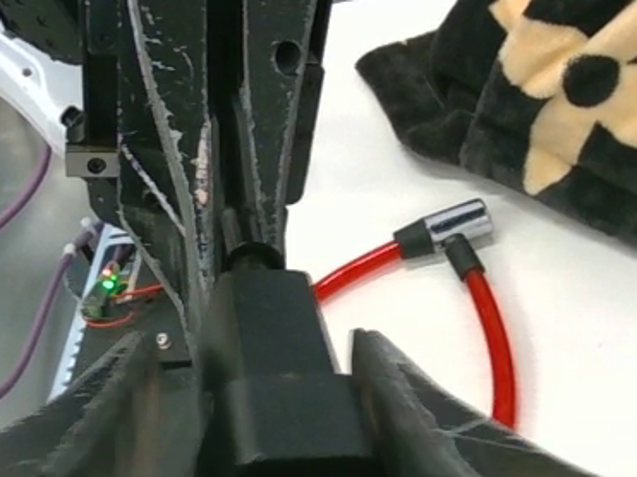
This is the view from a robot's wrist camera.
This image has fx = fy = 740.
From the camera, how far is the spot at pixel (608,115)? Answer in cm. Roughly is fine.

42 cm

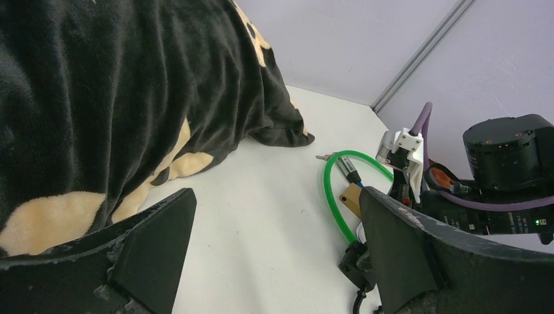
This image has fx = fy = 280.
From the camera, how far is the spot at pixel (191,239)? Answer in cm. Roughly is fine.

32 cm

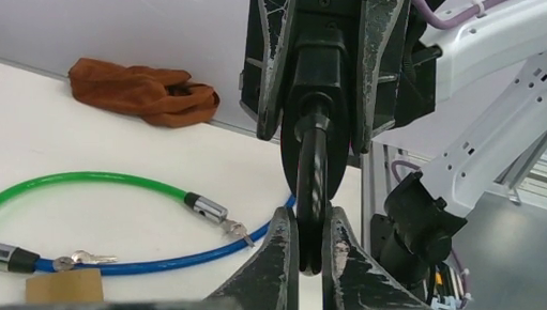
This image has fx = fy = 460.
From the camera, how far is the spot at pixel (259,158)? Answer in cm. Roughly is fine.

74 cm

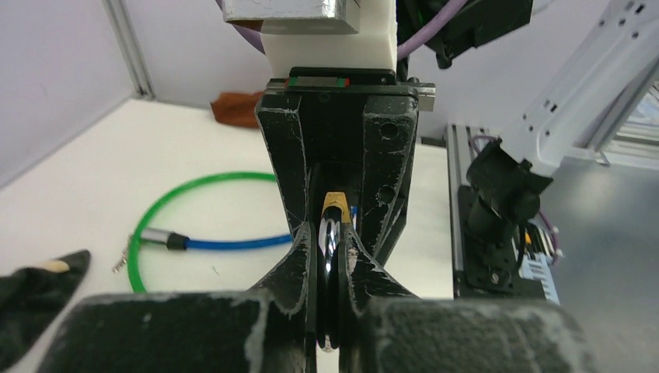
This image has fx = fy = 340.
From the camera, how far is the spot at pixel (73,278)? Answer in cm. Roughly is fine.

40 cm

